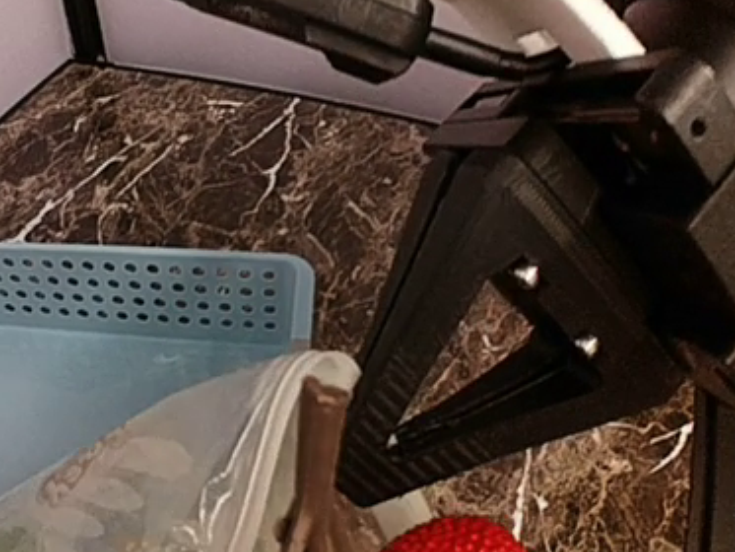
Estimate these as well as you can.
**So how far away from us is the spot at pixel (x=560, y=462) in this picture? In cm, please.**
Around 41 centimetres

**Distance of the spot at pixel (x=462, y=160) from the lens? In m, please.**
Around 0.15 metres

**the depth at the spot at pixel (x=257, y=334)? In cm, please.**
Around 45 centimetres

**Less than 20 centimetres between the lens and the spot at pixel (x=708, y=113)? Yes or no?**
Yes

